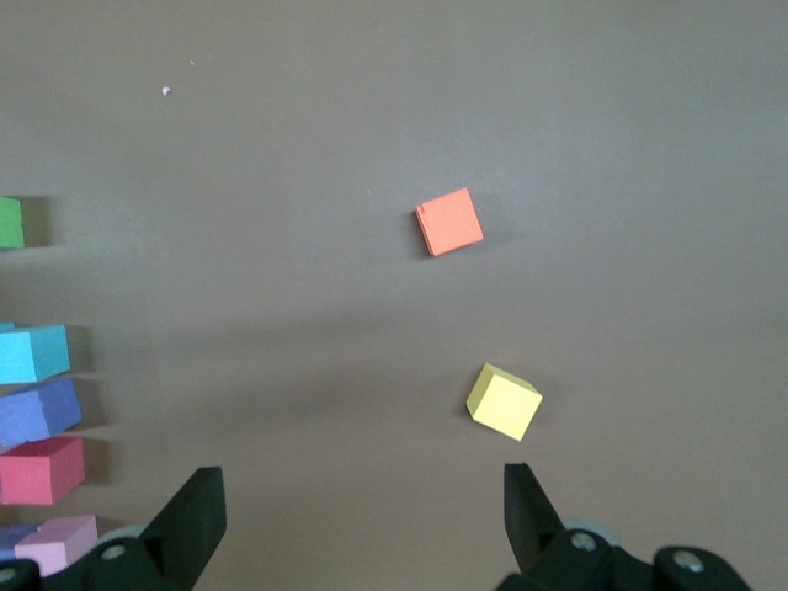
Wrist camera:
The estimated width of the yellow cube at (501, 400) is 76 mm.
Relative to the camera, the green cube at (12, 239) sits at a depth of 569 mm.
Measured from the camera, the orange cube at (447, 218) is 528 mm away.
